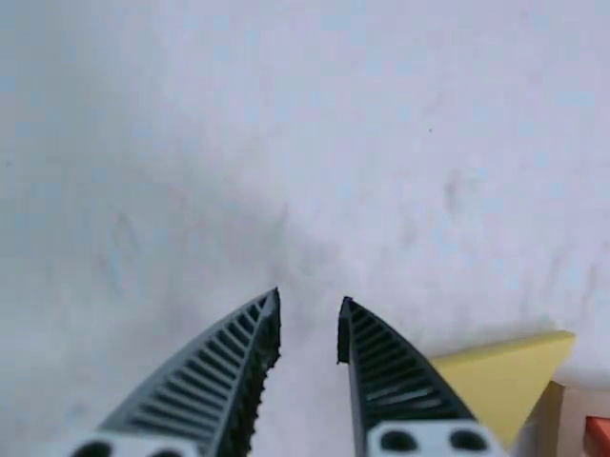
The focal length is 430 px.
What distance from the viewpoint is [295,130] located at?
0.14m

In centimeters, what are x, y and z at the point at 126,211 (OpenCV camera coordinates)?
(-5.4, -0.4, 14.0)

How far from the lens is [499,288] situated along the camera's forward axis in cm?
15.0

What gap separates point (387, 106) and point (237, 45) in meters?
0.05

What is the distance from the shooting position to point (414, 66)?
0.15m

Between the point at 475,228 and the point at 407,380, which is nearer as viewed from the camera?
the point at 407,380

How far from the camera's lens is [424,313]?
0.15 m

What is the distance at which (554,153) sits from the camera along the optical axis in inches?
5.95

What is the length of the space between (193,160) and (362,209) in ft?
0.19

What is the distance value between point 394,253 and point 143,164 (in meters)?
0.09

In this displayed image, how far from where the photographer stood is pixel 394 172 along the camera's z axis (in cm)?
14.7

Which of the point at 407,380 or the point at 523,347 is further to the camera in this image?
the point at 523,347

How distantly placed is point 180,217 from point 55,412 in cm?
7.3

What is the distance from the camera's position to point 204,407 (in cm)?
8.5

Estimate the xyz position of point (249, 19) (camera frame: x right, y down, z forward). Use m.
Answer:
(-0.015, -0.066, 0.142)

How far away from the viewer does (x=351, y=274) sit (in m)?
0.15

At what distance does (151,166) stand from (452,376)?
119 mm

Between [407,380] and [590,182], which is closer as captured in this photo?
[407,380]

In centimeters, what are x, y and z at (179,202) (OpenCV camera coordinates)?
(-3.8, -0.7, 14.2)

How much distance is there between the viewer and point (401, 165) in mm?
147

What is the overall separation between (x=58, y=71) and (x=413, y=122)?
116 millimetres
